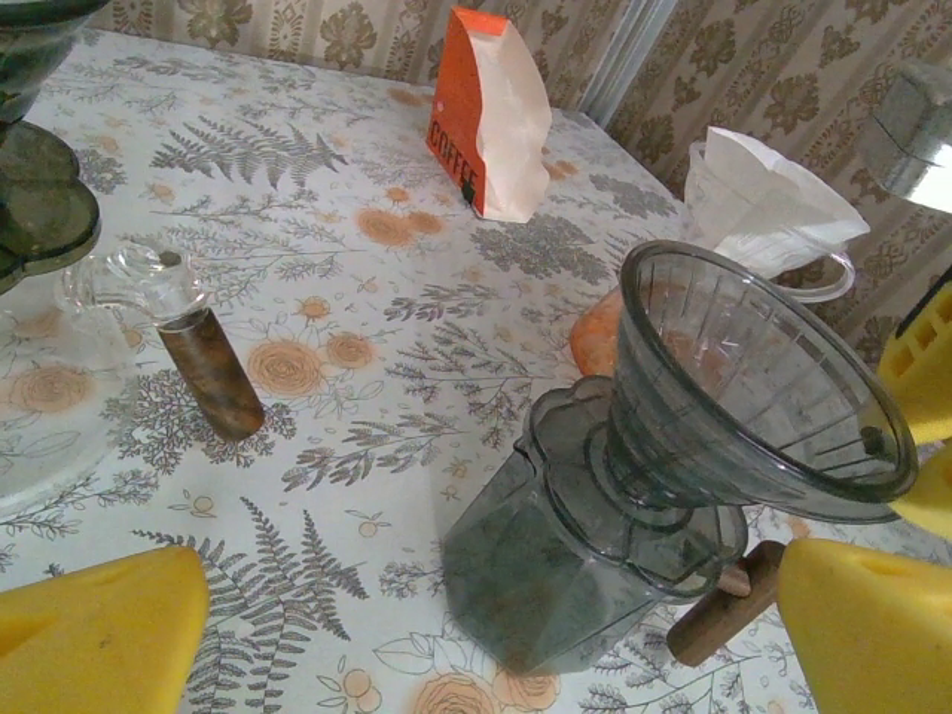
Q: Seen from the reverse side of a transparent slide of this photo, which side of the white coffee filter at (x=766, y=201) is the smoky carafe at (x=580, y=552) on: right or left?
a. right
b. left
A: a
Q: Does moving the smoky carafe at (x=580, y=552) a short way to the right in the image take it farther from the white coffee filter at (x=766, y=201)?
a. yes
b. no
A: b
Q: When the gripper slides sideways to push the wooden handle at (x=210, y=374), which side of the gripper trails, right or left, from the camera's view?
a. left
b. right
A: b
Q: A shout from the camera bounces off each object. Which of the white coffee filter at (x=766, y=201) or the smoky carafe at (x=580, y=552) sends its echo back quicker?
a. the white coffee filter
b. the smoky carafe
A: b
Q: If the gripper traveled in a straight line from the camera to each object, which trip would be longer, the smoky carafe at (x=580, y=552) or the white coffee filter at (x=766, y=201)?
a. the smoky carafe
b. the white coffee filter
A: b
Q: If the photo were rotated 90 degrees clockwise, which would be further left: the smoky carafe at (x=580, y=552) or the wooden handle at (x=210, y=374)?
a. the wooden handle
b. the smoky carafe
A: b
